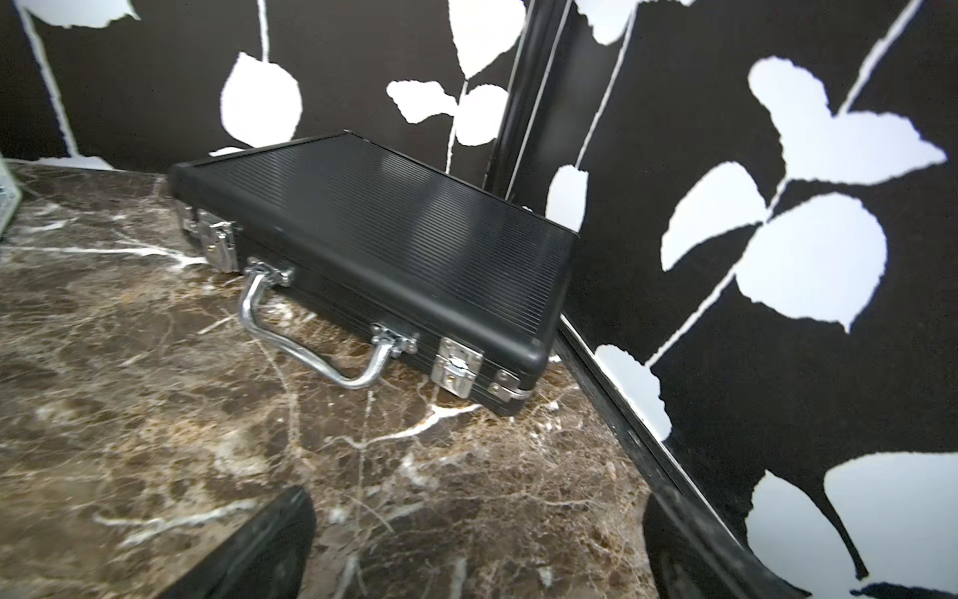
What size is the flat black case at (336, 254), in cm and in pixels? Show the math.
Physical size ≈ 29.0 cm
Edge pixels: (167, 179), (551, 349)
Apparent size = √((551 − 167)² + (349 − 179)²) = 420 px
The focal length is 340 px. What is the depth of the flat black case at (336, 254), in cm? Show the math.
Distance from the camera = focal length × physical size / apparent size = 340 × 29.0 / 420 = 23.5 cm
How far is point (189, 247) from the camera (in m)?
0.279
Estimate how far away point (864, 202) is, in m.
0.200
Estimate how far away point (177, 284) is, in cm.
24.8
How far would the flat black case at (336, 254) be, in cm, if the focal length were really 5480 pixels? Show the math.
Distance from the camera = focal length × physical size / apparent size = 5480 × 29.0 / 420 = 378.4 cm
